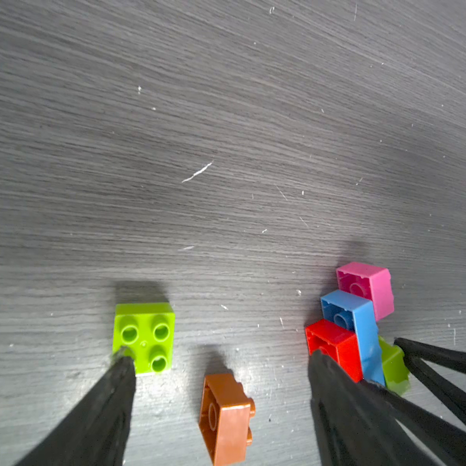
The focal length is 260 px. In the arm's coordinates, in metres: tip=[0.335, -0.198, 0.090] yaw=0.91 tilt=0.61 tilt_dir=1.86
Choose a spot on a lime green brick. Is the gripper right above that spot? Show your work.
Lime green brick: at (143, 322)
Spot straight below the gripper: (173, 314)
Gap right in the image ≈ -0.020 m
Gap up in the image ≈ 0.005 m (measured parallel to the ground, though from here the point appears below the landing spot)
Image right, in the arm's axes = (cos(yaw), sin(yaw)) = (cos(0.91), sin(0.91)) = (0.614, 0.790)
Image up, in the arm's axes = (-sin(yaw), cos(yaw)) = (-0.790, 0.614)
Move = gap right × image right + gap up × image up = -0.020 × (0.614, 0.790) + 0.005 × (-0.790, 0.614) = (-0.016, -0.013) m
New position = tip + move = (0.335, -0.198) + (-0.016, -0.013) = (0.319, -0.211) m
Distance to move = √((-0.016)² + (-0.013)²) = 0.021 m
Lined up (within 0.02 m)? 0.021 ≥ 0.02, so no
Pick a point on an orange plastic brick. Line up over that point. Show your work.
Orange plastic brick: at (226, 411)
Spot straight below the gripper: (173, 314)
Gap right in the image ≈ 0.022 m
Gap up in the image ≈ -0.043 m
Image right, in the arm's axes = (cos(yaw), sin(yaw)) = (cos(0.91), sin(0.91)) = (0.614, 0.790)
Image up, in the arm's axes = (-sin(yaw), cos(yaw)) = (-0.790, 0.614)
Move = gap right × image right + gap up × image up = 0.022 × (0.614, 0.790) + (-0.043) × (-0.790, 0.614) = (0.047, -0.009) m
New position = tip + move = (0.335, -0.198) + (0.047, -0.009) = (0.382, -0.207) m
Distance to move = √(0.047² + (-0.009)²) = 0.048 m
Lined up already (within 0.02 m)? 0.048 ≥ 0.02, so no
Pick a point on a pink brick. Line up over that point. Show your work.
Pink brick: at (364, 280)
Spot straight below the gripper: (173, 314)
Gap right in the image ≈ 0.131 m
Gap up in the image ≈ 0.016 m
Image right, in the arm's axes = (cos(yaw), sin(yaw)) = (cos(0.91), sin(0.91)) = (0.614, 0.790)
Image up, in the arm's axes = (-sin(yaw), cos(yaw)) = (-0.790, 0.614)
Move = gap right × image right + gap up × image up = 0.131 × (0.614, 0.790) + 0.016 × (-0.790, 0.614) = (0.068, 0.113) m
New position = tip + move = (0.335, -0.198) + (0.068, 0.113) = (0.403, -0.085) m
Distance to move = √(0.068² + 0.113²) = 0.132 m
Lined up already (within 0.02 m)? 0.132 ≥ 0.02, so no
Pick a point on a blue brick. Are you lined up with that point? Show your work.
Blue brick: at (348, 309)
Spot straight below the gripper: (173, 314)
Gap right in the image ≈ 0.112 m
Gap up in the image ≈ -0.001 m
Image right, in the arm's axes = (cos(yaw), sin(yaw)) = (cos(0.91), sin(0.91)) = (0.614, 0.790)
Image up, in the arm's axes = (-sin(yaw), cos(yaw)) = (-0.790, 0.614)
Move = gap right × image right + gap up × image up = 0.112 × (0.614, 0.790) + (-0.001) × (-0.790, 0.614) = (0.070, 0.088) m
New position = tip + move = (0.335, -0.198) + (0.070, 0.088) = (0.405, -0.110) m
Distance to move = √(0.070² + 0.088²) = 0.112 m
Lined up (within 0.02 m)? 0.112 ≥ 0.02, so no
